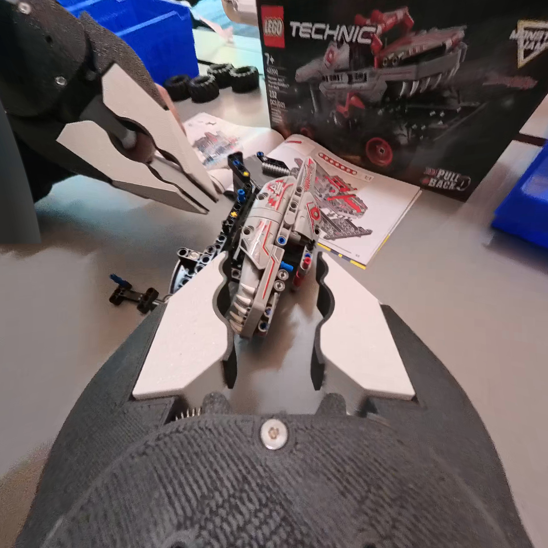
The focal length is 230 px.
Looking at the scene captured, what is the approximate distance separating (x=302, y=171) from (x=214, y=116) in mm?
308

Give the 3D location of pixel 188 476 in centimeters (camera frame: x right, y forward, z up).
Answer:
(-1.6, 4.4, -3.8)

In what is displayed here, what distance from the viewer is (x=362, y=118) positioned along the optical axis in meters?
0.242

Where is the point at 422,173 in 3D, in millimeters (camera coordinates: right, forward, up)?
(156, 242, 106)

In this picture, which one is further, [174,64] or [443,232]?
[174,64]

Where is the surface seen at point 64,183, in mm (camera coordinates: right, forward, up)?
(-312, 342, 135)

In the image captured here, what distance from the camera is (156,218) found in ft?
0.914

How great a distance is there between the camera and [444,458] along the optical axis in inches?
1.95

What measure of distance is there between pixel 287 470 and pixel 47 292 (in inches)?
12.03

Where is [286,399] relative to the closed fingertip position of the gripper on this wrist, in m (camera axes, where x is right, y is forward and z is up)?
(0.009, 0.010, -0.104)

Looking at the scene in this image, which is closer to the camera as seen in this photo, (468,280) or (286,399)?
(286,399)

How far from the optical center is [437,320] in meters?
0.179

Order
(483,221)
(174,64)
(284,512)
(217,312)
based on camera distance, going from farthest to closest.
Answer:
(174,64)
(483,221)
(217,312)
(284,512)

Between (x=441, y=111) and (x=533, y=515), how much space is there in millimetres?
277

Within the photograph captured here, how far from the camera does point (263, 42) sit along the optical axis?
25.2cm

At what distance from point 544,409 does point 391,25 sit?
0.291 m

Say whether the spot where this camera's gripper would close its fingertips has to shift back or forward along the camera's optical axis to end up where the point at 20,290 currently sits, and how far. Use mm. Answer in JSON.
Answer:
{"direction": "forward", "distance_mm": 91}

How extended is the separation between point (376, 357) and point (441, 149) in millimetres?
239

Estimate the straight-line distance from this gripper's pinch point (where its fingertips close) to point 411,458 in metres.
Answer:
0.121

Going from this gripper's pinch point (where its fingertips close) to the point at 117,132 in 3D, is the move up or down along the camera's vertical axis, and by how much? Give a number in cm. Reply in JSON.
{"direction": "up", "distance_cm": 9.8}

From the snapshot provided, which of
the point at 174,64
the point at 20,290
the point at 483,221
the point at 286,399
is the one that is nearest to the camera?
the point at 286,399

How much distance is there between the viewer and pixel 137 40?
1.286 feet

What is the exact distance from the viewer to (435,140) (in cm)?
21.4

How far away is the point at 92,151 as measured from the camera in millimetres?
154

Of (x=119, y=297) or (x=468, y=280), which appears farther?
(x=119, y=297)

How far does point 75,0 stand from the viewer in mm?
605

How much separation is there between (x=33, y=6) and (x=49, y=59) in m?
0.029
